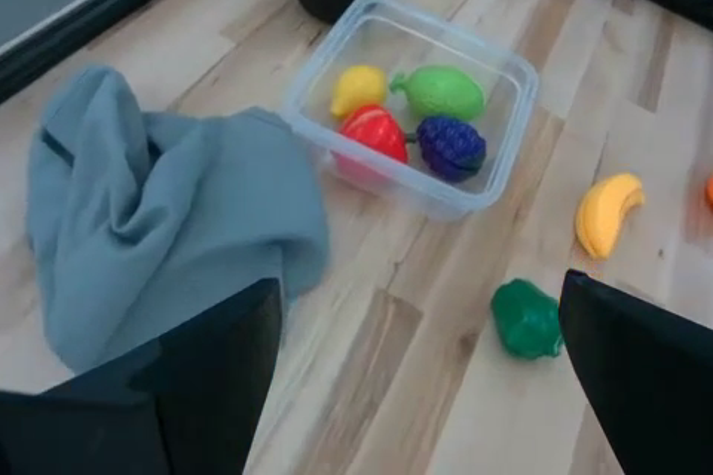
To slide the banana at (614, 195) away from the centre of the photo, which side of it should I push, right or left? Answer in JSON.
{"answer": "left"}
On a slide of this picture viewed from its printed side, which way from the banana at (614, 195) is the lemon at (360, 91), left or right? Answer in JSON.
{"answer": "left"}
